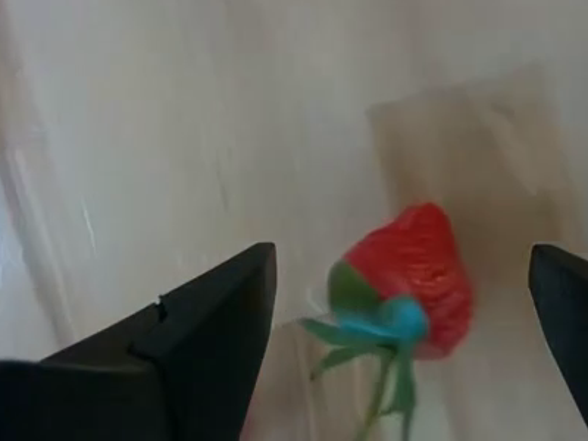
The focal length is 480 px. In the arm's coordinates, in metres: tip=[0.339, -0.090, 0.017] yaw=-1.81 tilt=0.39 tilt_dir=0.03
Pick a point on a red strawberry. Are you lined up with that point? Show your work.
Red strawberry: pixel (404, 281)
Where the gripper would land: (405, 264)
Error right in the picture ≈ -0.001 m
Error up in the picture ≈ -0.001 m
Picture right, in the arm's axes = (cos(yaw), sin(yaw)) = (cos(-1.81), sin(-1.81)) = (-0.237, -0.972)
Picture up, in the arm's axes = (-sin(yaw), cos(yaw)) = (0.972, -0.237)
Move = error right × picture right + error up × picture up = -0.001 × (-0.237, -0.972) + (-0.001) × (0.972, -0.237) = (-0.001, 0.001) m
Goal = tip + move = (0.339, -0.090) + (-0.001, 0.001) = (0.338, -0.089) m
Length of the move = √((-0.001)² + 0.001²) = 0.001 m
Lined up (within 0.02 m)? 0.001 < 0.02, so yes
